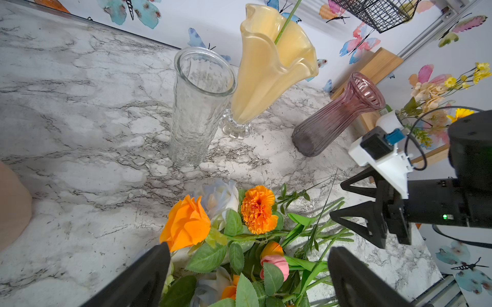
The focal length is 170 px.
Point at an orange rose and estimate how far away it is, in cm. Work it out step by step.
Location: (187, 228)
Edge pixels: (162, 231), (206, 214)
Apparent size = √((206 − 162)² + (231 − 214)²) = 47 px
True size ≈ 5.7 cm
Distance = focal length × true size / apparent size = 170 × 5.7 / 47 = 20.6 cm
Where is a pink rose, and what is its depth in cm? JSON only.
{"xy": [277, 260], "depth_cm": 23.4}
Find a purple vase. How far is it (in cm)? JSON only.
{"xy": [361, 99], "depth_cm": 34.6}
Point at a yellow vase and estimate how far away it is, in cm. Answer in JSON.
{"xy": [274, 66], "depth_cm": 24.3}
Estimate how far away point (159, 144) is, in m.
0.348
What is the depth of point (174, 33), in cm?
47.0
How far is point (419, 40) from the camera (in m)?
0.626
